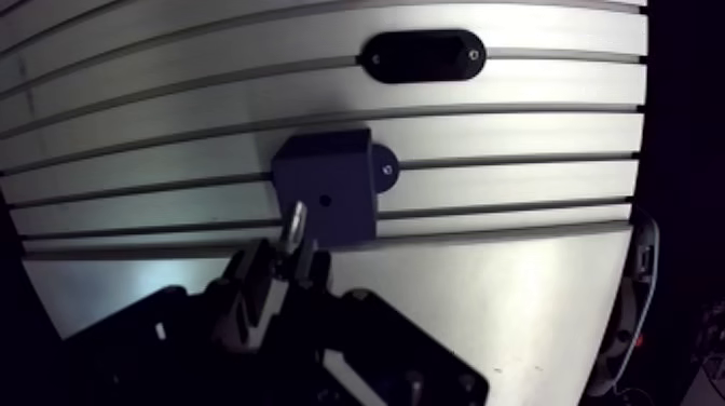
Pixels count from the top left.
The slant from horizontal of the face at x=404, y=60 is 3 deg.
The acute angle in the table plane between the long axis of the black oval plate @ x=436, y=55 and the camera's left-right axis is 5 deg.
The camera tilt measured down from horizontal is 67 deg.
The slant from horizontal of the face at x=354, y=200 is 1 deg.
